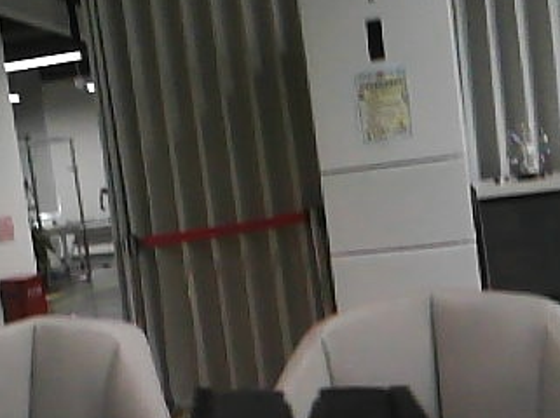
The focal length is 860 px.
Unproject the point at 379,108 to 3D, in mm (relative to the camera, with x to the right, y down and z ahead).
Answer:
(358, -360, 3089)

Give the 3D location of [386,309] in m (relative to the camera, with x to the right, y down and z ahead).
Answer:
(0.140, 0.132, 1.129)

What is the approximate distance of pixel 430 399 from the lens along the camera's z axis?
1074 millimetres

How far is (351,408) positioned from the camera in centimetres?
11.3

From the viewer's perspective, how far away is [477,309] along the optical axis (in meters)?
1.101

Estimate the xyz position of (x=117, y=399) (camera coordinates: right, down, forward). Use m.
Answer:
(-0.227, 0.268, 1.205)

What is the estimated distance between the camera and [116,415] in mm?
1197

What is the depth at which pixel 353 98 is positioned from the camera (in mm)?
3110

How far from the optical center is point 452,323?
1.102 metres

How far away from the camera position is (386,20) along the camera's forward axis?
3040 mm

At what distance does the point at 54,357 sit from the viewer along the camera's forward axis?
1278 millimetres

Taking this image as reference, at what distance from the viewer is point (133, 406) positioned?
1183 mm
